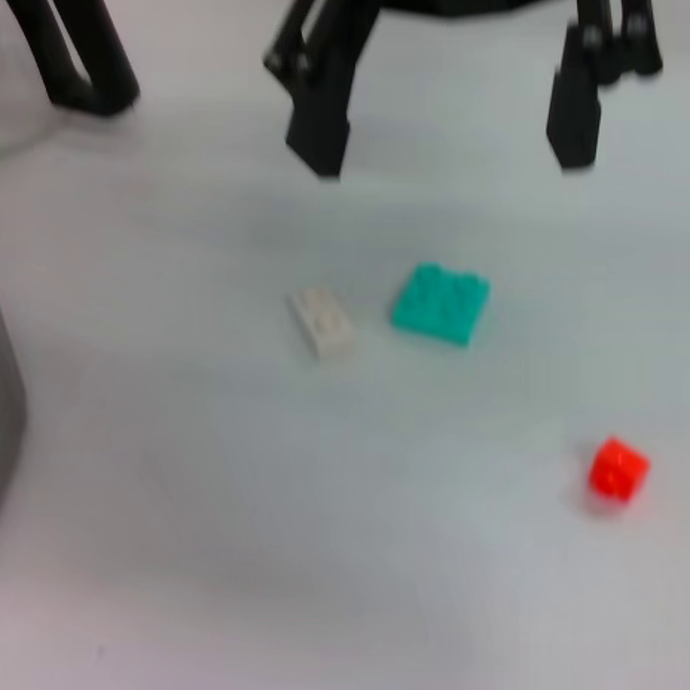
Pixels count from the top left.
Query: If someone pokes the left side of the teal block at pixel (439, 304) from the camera's perspective, does it slide farther or closer with respect to the white block at pixel (324, 321)?
Result: Farther
Query: In a mirror-image copy of the picture, is the white block at pixel (324, 321) farther right than the teal block at pixel (439, 304)?
Result: Yes
